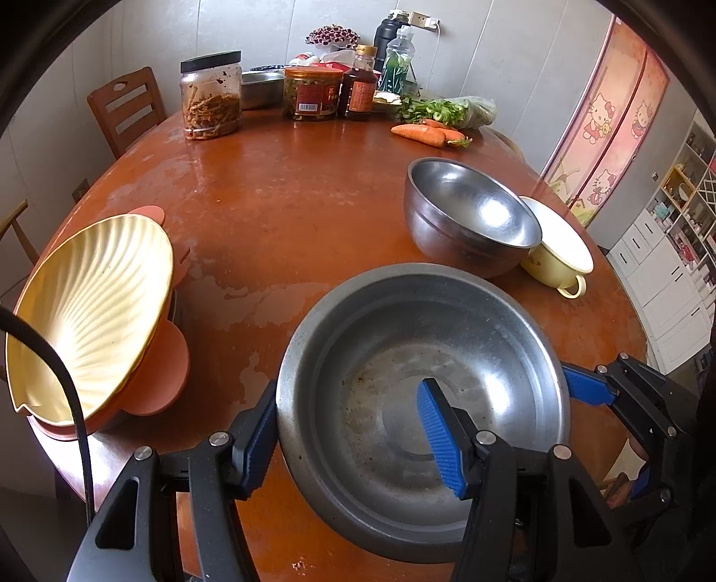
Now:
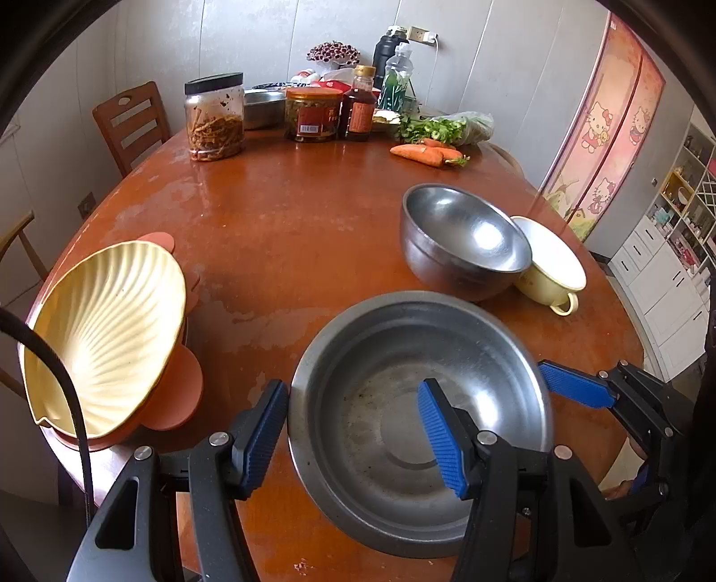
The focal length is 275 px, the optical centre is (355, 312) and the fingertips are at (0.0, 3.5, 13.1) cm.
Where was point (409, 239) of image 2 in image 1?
[414, 210]
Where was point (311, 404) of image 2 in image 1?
[304, 389]
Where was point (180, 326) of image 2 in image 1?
[165, 300]
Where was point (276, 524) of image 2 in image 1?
[271, 517]
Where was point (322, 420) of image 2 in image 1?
[318, 407]
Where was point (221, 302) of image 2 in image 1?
[213, 277]
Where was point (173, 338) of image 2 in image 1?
[157, 314]
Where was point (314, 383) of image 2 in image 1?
[307, 364]
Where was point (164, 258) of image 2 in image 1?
[153, 229]
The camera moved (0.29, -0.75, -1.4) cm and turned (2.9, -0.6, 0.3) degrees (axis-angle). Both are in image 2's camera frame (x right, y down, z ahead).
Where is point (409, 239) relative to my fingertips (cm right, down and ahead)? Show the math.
In image 1: (414, 210)
Lens distortion: too large to triangulate
Estimated depth ≈ 19.6 cm
Right of the camera ≈ 4.0 cm
Down from the camera ≈ -5.4 cm
Offset = (right, down, depth) - fingertips = (4.0, -5.4, 19.6) - (0.0, 3.5, 13.1) = (4.0, -8.9, 6.5) cm
If I closed now, would that point be between the fingertips? no
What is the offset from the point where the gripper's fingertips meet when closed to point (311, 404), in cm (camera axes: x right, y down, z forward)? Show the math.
In image 1: (304, 389)
Lens distortion: small
Corrected for the turn = (304, 389) rotated by (-2.9, 0.6, -0.3) degrees = (307, 404)
Parallax in x = 307 - 311 = -4 px, too small to triangulate
Estimated depth ≈ 12.2 cm
Right of the camera = (x - centre x) · depth / focal length = (311 - 355) · 12.2 / 275 = -2.0 cm
Down from the camera = (y - centre y) · depth / focal length = (404 - 312) · 12.2 / 275 = 4.1 cm
Offset = (right, down, depth) - fingertips = (-2.0, 4.1, 12.2) - (0.0, 3.5, 13.1) = (-2.0, 0.6, -0.9) cm
If I closed now, would that point be between the fingertips? maybe
